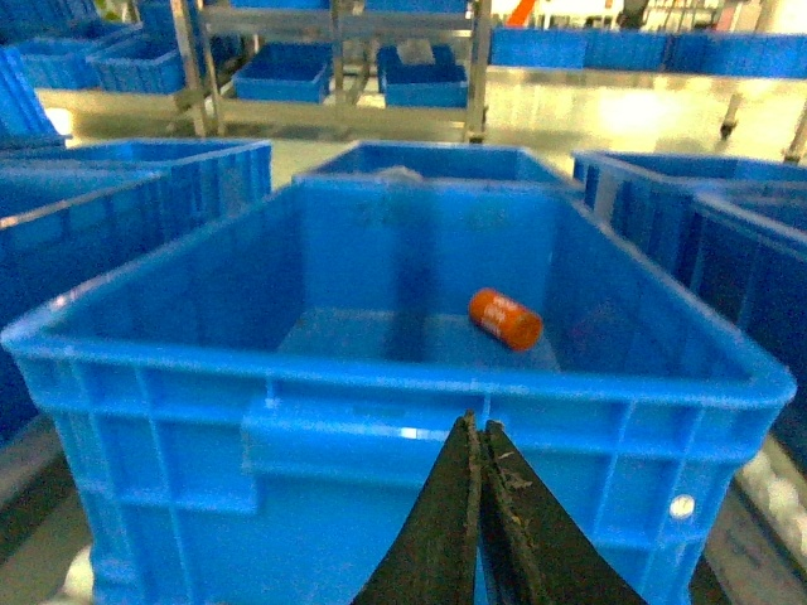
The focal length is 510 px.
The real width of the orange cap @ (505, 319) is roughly 5 centimetres.
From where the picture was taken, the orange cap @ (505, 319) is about 55 centimetres away.
